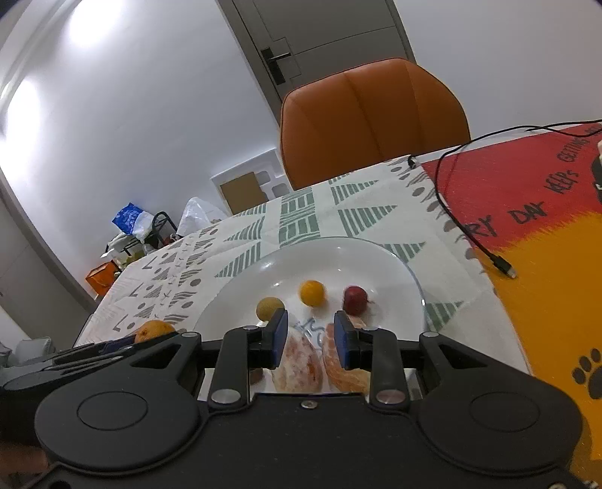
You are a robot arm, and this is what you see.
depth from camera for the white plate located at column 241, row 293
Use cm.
27.9cm

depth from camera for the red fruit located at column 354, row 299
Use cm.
22.1cm

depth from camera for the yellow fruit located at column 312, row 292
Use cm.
25.0cm

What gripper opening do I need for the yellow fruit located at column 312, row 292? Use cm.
2.5cm

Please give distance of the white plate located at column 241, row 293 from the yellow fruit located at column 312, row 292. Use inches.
3.1in

